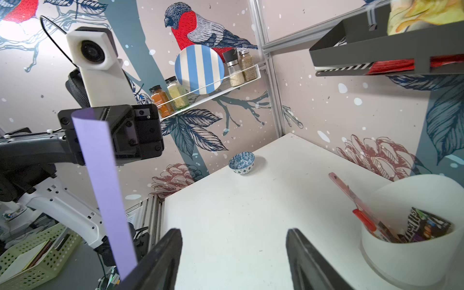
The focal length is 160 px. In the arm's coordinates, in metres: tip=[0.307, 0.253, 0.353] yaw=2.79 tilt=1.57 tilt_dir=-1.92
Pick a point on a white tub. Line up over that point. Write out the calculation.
White tub: at (412, 231)
Going straight down, the gripper lands: below the image
Gap right in the image ≈ 0.272 m
Gap up in the image ≈ 0.142 m
Image right, in the arm's axes = (cos(yaw), sin(yaw)) = (cos(2.79), sin(2.79)) = (-0.939, 0.344)
Image up, in the arm's axes = (-sin(yaw), cos(yaw)) = (-0.344, -0.939)
Move = gap right × image right + gap up × image up = 0.272 × (-0.939, 0.344) + 0.142 × (-0.344, -0.939) = (-0.304, -0.040) m
Goal = tip + move = (0.307, 0.253) + (-0.304, -0.040) = (0.003, 0.213) m
Distance to move = √((-0.304)² + (-0.040)²) = 0.307 m
Lined up before moving (within 0.02 m)? 0.307 ≥ 0.02, so no
